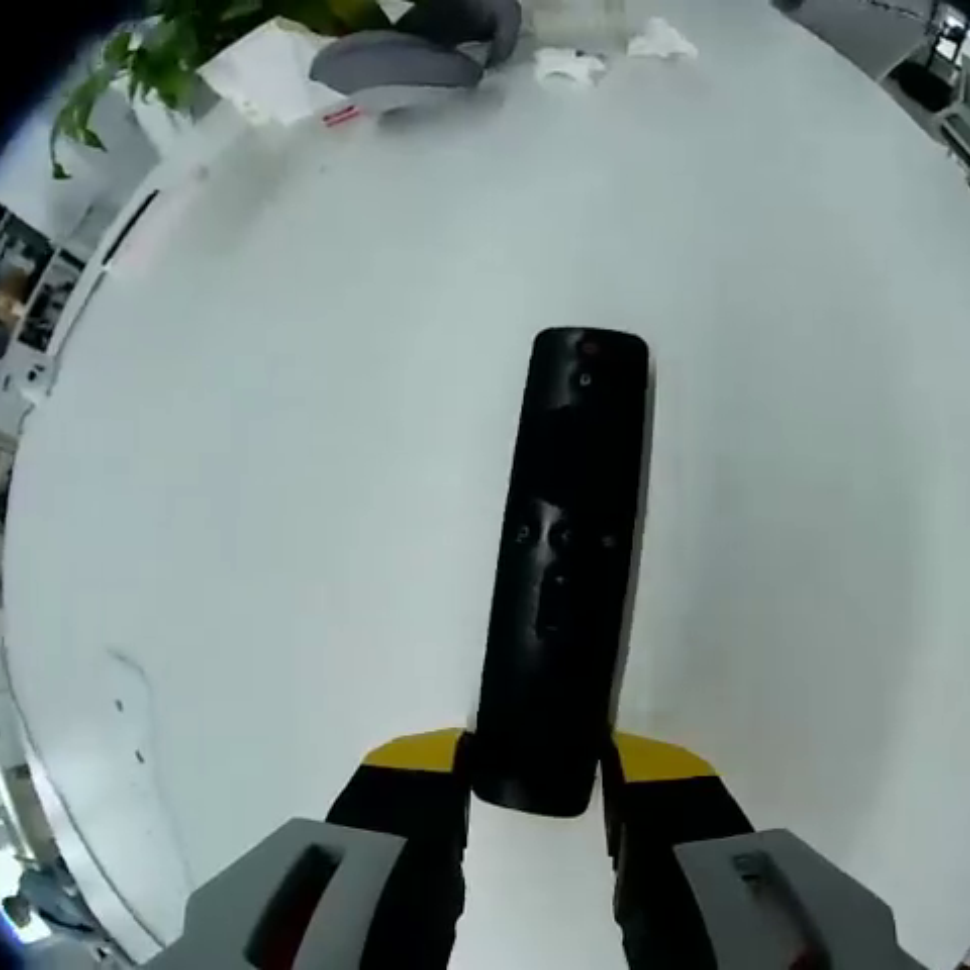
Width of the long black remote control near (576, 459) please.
around 34 mm

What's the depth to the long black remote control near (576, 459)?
around 112 mm

